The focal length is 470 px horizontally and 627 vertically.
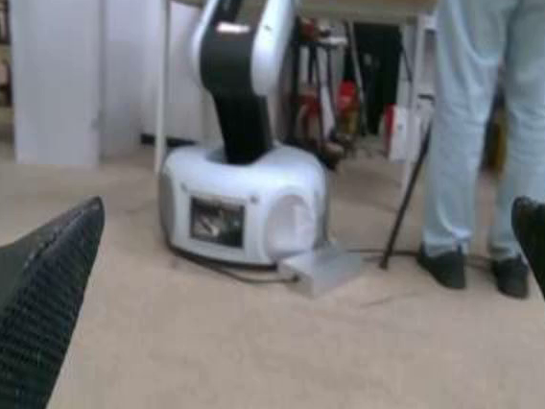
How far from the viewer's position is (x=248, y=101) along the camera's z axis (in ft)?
4.273

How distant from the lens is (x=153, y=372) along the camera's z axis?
85.3 centimetres

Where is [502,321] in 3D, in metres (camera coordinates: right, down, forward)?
(0.571, 0.217, 1.166)

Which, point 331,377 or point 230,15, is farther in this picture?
point 230,15

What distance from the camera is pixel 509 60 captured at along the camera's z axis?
4.273 ft

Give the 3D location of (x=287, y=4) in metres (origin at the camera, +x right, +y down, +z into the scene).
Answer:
(0.042, -0.418, 1.308)

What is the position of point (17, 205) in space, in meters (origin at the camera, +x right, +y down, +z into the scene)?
(-0.853, 0.004, 1.566)

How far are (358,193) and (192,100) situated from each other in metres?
0.908

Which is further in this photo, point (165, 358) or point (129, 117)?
point (129, 117)

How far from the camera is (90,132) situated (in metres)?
2.067

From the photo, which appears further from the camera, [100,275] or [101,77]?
[101,77]

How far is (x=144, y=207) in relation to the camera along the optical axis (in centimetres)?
167.2

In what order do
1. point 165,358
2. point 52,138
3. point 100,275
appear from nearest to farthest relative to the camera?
point 165,358, point 100,275, point 52,138

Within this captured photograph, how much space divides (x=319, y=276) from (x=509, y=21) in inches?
29.54

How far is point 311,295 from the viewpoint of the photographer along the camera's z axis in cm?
118.4

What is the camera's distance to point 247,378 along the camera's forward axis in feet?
2.831

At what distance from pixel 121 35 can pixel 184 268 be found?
136.4 cm

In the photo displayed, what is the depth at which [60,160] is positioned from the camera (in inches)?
82.05

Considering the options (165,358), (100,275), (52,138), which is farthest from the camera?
(52,138)

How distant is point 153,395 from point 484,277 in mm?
1022

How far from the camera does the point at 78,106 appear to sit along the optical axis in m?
2.049

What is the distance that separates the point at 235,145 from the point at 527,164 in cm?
81.0

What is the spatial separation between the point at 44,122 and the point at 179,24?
717 mm
